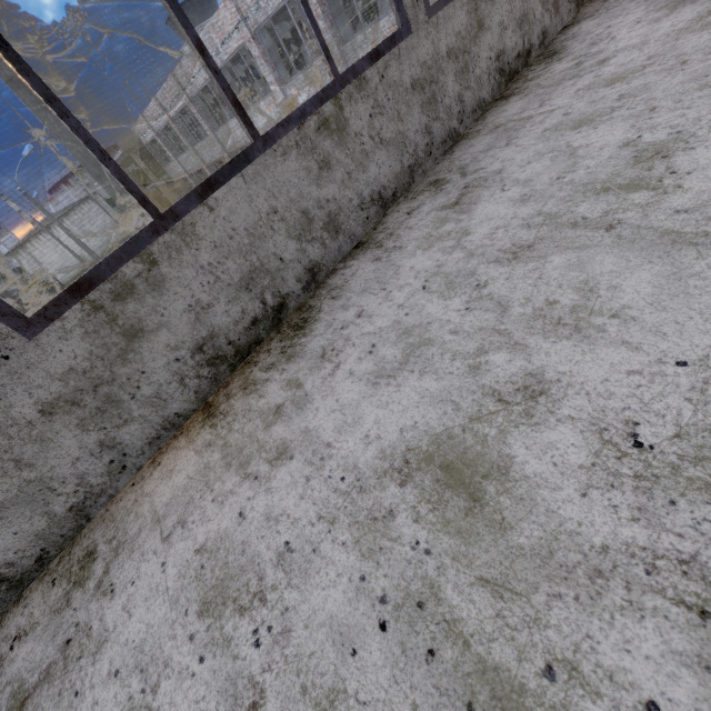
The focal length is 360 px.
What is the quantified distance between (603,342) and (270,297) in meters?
1.75

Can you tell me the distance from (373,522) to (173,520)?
981mm

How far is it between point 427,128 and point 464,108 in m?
0.53

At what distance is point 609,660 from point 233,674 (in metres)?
0.95

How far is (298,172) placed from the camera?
2168mm

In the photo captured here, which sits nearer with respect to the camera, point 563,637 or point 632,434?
point 563,637

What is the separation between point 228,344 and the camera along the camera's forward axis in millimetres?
2121

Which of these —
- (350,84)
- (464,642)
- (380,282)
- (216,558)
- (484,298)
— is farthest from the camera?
(350,84)

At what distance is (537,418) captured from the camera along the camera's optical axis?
3.53 feet

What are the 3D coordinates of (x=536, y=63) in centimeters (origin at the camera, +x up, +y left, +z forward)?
(272, -169, 332)

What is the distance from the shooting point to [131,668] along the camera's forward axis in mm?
1176

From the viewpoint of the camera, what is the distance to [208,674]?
1041 mm

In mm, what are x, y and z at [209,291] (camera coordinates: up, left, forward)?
(357, 816, 1985)

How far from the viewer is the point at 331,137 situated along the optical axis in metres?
2.26

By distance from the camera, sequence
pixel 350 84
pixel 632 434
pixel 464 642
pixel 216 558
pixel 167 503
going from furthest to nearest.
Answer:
pixel 350 84 > pixel 167 503 > pixel 216 558 > pixel 632 434 > pixel 464 642

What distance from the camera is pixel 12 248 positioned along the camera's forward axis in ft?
178

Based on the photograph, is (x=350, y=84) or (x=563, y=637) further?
(x=350, y=84)

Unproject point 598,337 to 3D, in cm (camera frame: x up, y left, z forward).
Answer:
(6, -79, 116)

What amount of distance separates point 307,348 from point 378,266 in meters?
0.69

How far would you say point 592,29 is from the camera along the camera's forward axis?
3.19 meters

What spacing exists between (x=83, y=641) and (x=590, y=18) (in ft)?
19.2

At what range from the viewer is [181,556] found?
4.58 ft

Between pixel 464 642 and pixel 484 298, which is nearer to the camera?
pixel 464 642
